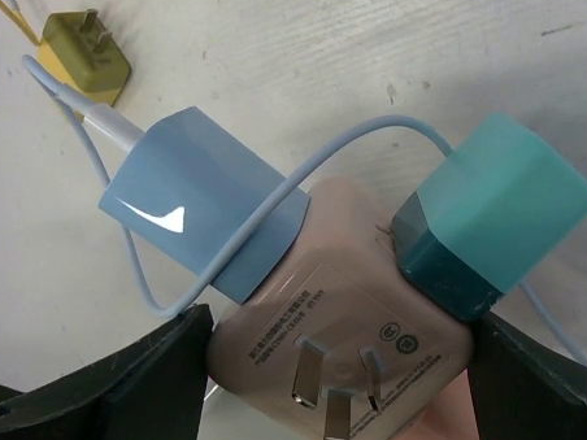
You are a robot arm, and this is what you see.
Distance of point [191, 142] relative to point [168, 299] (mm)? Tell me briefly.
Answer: The Euclidean distance from point [168, 299] to point [191, 142] measures 244 mm.
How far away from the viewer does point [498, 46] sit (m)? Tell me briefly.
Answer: The estimated depth of point [498, 46] from the camera is 0.171 m.
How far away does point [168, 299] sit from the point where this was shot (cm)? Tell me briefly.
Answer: The camera sees point [168, 299] at a depth of 35.1 cm.
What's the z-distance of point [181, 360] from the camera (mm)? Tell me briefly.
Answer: The depth of point [181, 360] is 119 mm.
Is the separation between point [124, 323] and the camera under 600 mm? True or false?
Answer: true
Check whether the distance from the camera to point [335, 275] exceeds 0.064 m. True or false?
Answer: true
